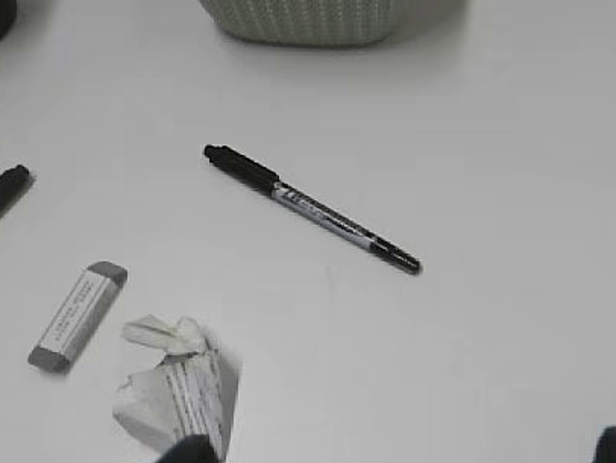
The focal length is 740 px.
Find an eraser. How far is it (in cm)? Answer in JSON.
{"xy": [100, 283], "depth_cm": 37.4}
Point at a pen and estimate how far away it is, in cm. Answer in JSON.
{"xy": [235, 164], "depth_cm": 41.0}
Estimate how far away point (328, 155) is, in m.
0.422
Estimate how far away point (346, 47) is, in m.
0.456
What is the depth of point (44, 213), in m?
0.403
